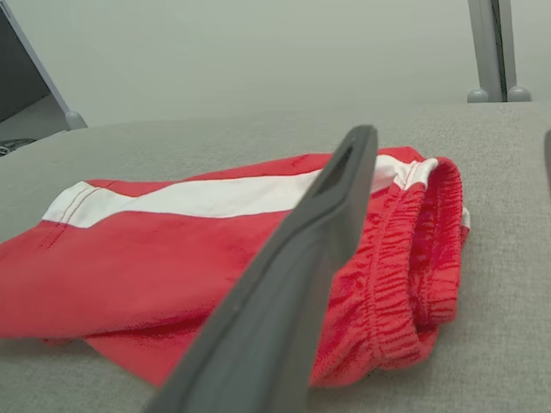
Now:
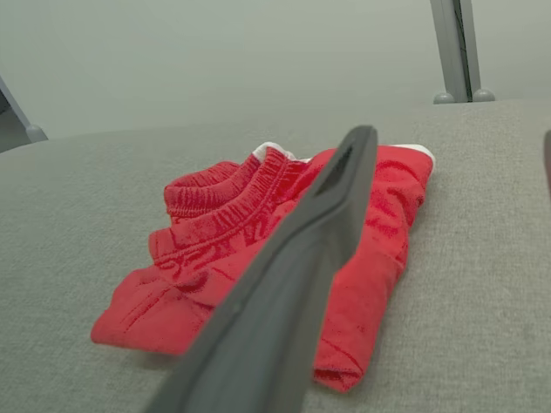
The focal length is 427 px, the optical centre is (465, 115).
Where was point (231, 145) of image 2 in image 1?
[265, 141]
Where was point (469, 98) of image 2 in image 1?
[504, 95]
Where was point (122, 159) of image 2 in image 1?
[155, 152]
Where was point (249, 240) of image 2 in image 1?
hidden
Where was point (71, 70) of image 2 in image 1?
[108, 58]
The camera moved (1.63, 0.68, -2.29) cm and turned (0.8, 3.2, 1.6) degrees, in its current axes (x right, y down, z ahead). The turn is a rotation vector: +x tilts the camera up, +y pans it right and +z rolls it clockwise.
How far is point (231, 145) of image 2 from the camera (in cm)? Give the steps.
In image 1: (265, 141)
Lens distortion: small
Without the rotation = (265, 141) rotated by (-0.8, -3.2, -1.6) degrees = (236, 154)
Parallax in y = 154 - 145 = 9 px, too small to triangulate
Depth ≈ 43.5 cm
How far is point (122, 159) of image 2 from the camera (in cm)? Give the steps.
In image 1: (155, 152)
Lens distortion: too large to triangulate
Depth ≈ 43.9 cm
